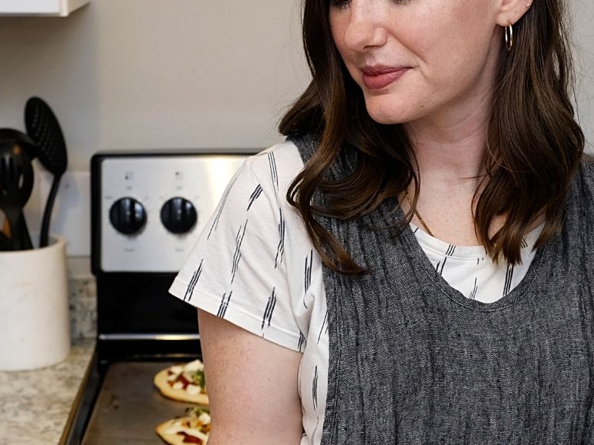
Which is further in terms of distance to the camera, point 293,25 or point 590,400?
point 293,25

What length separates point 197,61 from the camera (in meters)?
2.14

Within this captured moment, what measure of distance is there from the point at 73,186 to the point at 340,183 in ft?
2.88

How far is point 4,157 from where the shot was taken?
197 centimetres

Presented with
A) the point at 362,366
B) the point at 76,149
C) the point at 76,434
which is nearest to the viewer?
the point at 362,366

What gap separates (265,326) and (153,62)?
0.88 m

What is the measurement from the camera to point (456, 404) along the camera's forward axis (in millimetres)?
1356

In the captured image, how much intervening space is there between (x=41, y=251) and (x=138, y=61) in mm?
352

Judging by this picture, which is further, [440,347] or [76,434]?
[76,434]

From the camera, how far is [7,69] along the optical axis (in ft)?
7.01

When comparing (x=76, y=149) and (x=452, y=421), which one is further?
(x=76, y=149)

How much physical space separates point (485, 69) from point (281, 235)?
27 cm

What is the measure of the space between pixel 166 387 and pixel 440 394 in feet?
2.15

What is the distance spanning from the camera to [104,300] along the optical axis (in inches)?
83.5

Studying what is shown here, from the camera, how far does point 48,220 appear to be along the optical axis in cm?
209

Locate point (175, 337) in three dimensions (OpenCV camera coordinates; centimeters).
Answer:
(-19, 18, 212)

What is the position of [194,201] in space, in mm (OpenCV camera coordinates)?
(-156, -32, 2090)

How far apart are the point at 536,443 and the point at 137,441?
0.62m

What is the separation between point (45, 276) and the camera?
6.52 feet

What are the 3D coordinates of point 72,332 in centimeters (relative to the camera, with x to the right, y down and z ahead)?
(-36, 18, 219)

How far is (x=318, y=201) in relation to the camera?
4.51 feet

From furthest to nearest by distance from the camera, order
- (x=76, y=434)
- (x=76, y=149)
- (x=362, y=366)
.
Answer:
1. (x=76, y=149)
2. (x=76, y=434)
3. (x=362, y=366)

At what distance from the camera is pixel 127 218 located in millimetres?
2099
